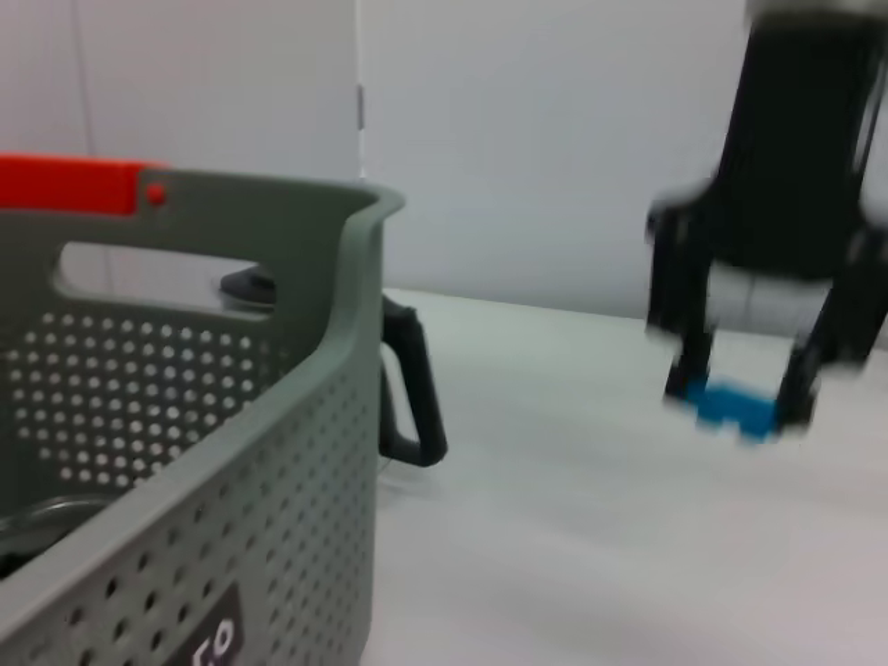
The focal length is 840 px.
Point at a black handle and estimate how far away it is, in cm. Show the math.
Location: (403, 329)
Edge pixels: (414, 310), (414, 465)
Size in pixels = 465 - 310 = 155 px
True size ≈ 9.1 cm
Distance = focal length × true size / size in pixels = 840 × 9.1 / 155 = 49.3 cm
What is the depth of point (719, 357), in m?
0.719
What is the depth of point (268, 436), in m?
0.225
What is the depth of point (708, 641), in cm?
37.5
